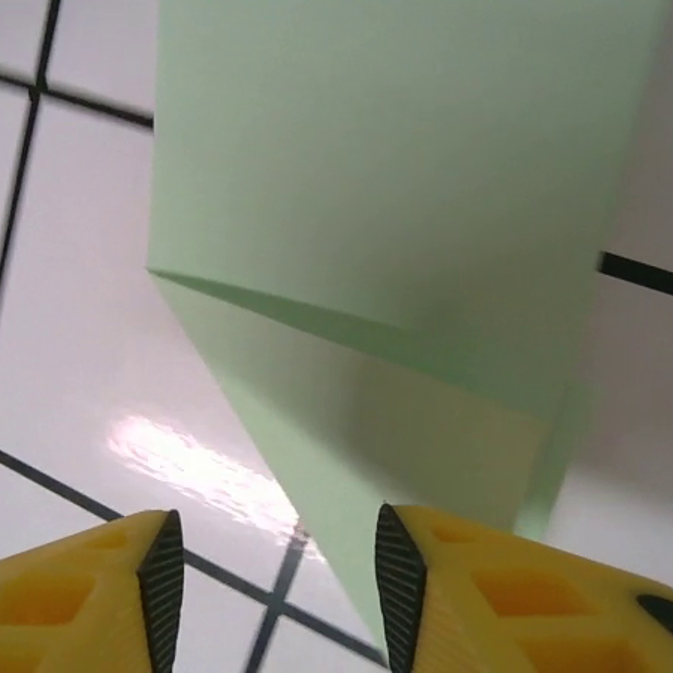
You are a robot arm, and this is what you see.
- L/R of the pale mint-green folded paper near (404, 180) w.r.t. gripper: right
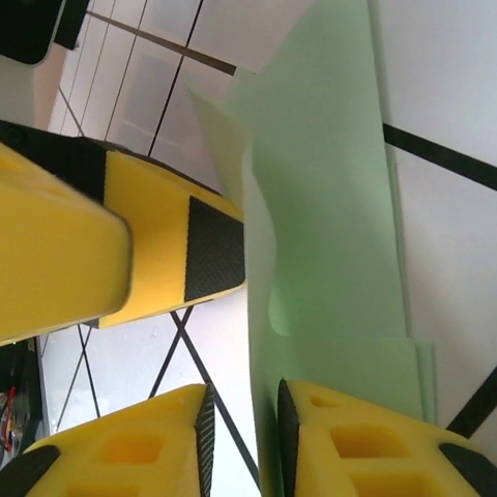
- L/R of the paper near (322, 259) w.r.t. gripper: right
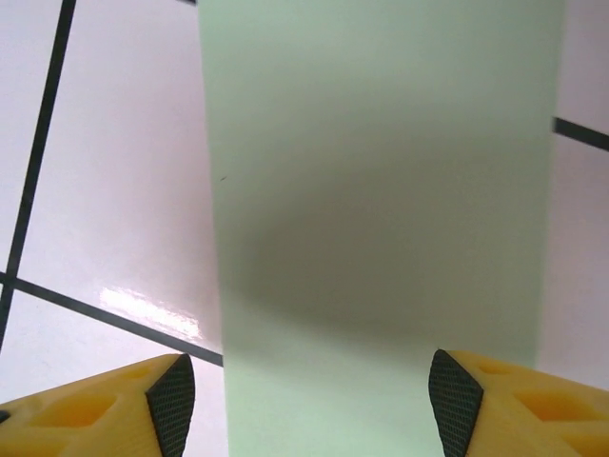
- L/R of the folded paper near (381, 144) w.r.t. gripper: right
